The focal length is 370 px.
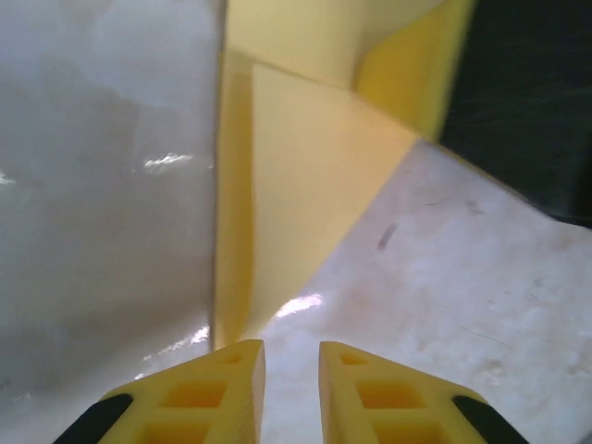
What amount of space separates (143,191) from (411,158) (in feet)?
0.32

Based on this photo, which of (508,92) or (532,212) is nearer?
(508,92)

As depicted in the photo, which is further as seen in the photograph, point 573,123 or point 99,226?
point 99,226

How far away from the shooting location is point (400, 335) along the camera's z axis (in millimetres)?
155

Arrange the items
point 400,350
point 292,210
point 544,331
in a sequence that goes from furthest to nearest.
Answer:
point 544,331
point 400,350
point 292,210

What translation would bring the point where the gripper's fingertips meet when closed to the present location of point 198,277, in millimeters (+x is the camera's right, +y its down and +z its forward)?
(-28, -19, 14)

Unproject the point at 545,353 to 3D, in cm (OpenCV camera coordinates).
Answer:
(15.8, 7.9, 22.2)

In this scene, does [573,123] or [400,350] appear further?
[400,350]

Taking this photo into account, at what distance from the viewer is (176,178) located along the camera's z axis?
0.328 ft

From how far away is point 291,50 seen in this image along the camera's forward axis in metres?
0.11

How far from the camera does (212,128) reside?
0.335ft

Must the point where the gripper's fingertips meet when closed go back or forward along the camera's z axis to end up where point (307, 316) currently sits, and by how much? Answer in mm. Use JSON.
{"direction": "forward", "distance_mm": 35}

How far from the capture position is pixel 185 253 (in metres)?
0.10

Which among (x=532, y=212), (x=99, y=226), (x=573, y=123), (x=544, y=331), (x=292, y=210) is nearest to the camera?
(x=573, y=123)

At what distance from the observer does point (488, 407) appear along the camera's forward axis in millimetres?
60

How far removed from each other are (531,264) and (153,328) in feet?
0.64

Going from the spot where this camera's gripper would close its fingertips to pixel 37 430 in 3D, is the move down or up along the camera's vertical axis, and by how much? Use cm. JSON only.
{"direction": "down", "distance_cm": 1.9}

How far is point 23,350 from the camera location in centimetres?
8.9

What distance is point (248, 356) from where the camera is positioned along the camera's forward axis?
79mm

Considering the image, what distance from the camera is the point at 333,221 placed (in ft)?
0.42

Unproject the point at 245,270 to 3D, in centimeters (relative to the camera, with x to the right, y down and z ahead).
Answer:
(-1.4, 1.4, 11.5)

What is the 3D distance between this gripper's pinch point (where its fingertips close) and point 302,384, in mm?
46

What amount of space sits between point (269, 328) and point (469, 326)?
0.11 metres

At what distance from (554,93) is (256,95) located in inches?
2.87

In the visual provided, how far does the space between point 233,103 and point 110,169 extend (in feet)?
0.12

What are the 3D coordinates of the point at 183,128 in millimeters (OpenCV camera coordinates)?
(-29, -26, 99)

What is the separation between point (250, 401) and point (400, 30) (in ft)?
0.33
